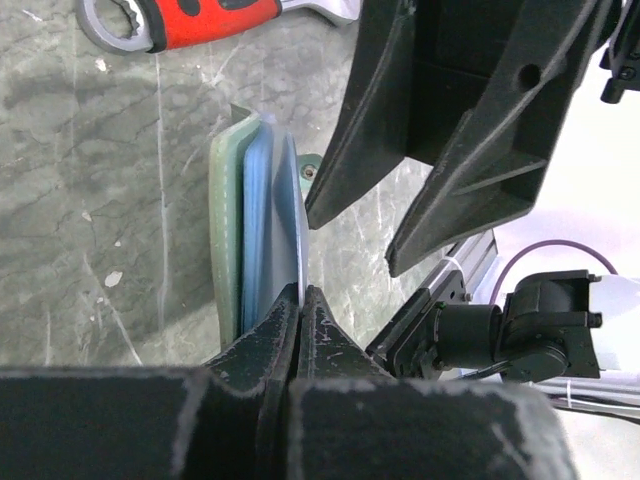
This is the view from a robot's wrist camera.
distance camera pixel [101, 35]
0.184 m.
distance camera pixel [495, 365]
0.374 m.
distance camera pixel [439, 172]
0.153 m.
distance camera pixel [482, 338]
0.388 m.
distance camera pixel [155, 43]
0.203 m.
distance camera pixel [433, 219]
0.158 m.
